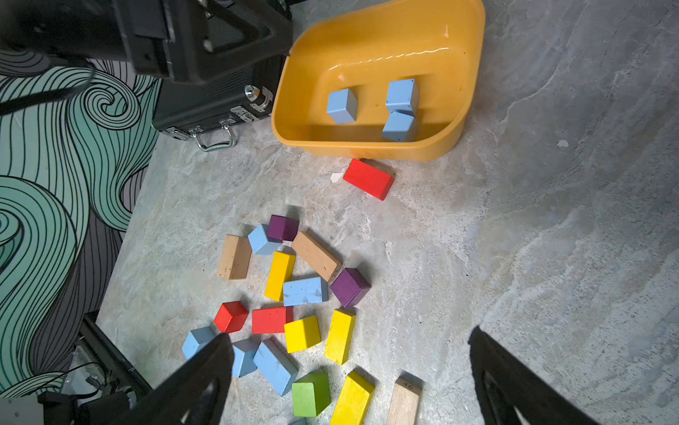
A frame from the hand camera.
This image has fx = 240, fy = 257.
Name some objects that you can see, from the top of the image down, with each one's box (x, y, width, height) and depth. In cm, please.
- orange plastic bin: [272, 0, 213, 161], 29.5 cm
- light blue block: [386, 79, 33, 37], 27.9 cm
- light blue block: [327, 89, 31, 35], 31.8 cm
- light blue block: [382, 112, 36, 30], 27.3 cm
- red wooden block: [343, 159, 51, 41], 28.8 cm
- purple wooden cube: [267, 215, 33, 26], 32.3 cm
- light blue block: [248, 224, 34, 31], 33.0 cm
- natural wood block: [218, 235, 34, 45], 34.9 cm
- yellow wooden block: [265, 251, 31, 51], 32.6 cm
- purple wooden cube: [330, 268, 41, 40], 26.1 cm
- light blue block: [283, 277, 45, 30], 29.5 cm
- red wooden block: [214, 301, 35, 32], 32.6 cm
- red wooden block: [252, 307, 42, 27], 31.4 cm
- yellow wooden block: [325, 309, 30, 56], 27.1 cm
- yellow wooden block: [284, 316, 37, 37], 27.5 cm
- light blue block: [254, 338, 44, 58], 29.6 cm
- light blue block: [232, 339, 27, 39], 30.9 cm
- green wooden block: [292, 370, 39, 47], 25.6 cm
- yellow wooden block: [330, 371, 45, 54], 24.8 cm

